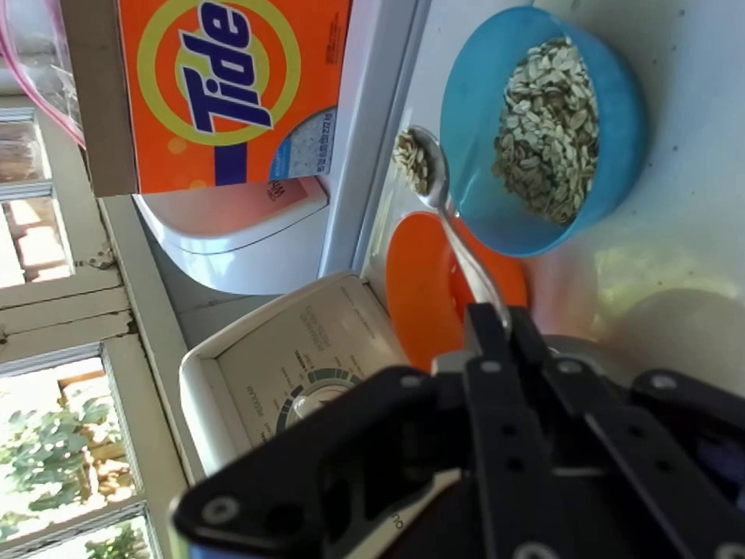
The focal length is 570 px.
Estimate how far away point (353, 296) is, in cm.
51.1
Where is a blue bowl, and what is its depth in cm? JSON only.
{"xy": [505, 226], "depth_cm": 31.5}
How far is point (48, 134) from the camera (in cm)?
107.9
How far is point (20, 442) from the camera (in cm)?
301.1
